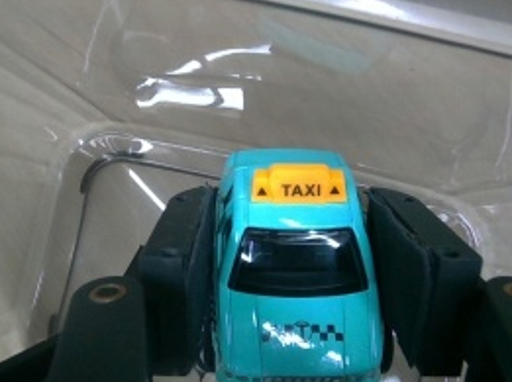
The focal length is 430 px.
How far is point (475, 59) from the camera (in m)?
0.194
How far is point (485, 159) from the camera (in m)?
0.193
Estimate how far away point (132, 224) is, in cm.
19.6
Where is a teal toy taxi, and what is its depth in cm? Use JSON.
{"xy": [297, 334], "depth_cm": 8.2}
